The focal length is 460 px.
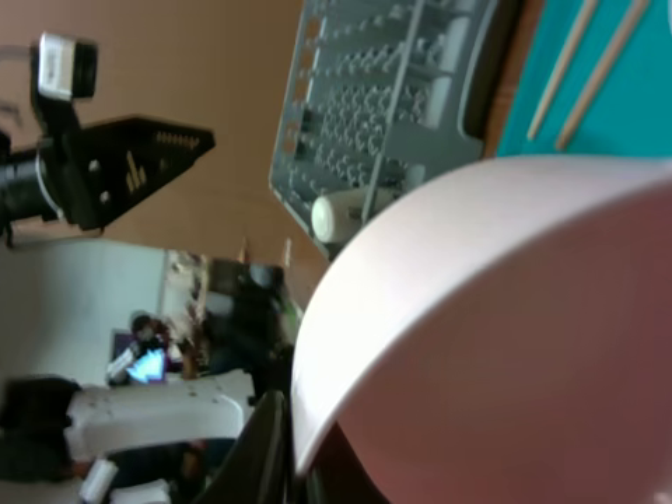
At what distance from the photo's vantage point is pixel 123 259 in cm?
344.0

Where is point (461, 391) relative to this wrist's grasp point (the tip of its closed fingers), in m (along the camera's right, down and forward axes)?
(0.047, 0.007, 0.046)

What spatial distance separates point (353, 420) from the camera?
4.97 inches

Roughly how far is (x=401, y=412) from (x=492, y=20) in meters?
0.399

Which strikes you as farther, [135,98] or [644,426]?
[135,98]

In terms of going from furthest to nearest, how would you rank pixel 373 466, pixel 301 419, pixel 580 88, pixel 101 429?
pixel 101 429 > pixel 580 88 > pixel 373 466 > pixel 301 419

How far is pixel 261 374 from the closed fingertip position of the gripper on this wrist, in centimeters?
44.4

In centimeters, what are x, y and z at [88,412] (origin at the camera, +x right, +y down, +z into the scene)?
(-25.8, 16.8, 44.9)

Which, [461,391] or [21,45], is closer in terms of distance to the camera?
[461,391]

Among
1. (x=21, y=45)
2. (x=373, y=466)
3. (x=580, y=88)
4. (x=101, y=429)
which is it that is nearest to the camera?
(x=373, y=466)

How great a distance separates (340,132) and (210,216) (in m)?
0.378

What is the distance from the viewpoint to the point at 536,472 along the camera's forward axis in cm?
14.1

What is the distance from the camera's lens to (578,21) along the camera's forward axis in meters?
0.365

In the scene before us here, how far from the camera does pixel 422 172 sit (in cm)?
45.6

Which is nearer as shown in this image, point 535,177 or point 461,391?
point 535,177

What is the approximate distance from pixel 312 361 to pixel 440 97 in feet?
1.294

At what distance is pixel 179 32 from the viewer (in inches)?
34.08

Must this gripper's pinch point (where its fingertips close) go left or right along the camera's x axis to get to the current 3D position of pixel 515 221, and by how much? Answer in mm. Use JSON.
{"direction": "right", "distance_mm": 37}

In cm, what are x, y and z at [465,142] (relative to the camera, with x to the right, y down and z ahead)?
(12.4, -10.7, 45.5)

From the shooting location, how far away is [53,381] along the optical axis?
47.1 centimetres

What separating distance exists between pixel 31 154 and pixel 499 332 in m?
0.341

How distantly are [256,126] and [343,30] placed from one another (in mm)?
270

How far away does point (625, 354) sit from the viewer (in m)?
0.136

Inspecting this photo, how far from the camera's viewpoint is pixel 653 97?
31.1cm

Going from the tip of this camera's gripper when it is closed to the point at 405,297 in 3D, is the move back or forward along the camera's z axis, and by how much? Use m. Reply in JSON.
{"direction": "back", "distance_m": 0.021}

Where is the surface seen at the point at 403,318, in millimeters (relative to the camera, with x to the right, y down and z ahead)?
(10, 10, 69)

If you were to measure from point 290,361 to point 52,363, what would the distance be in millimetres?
3805
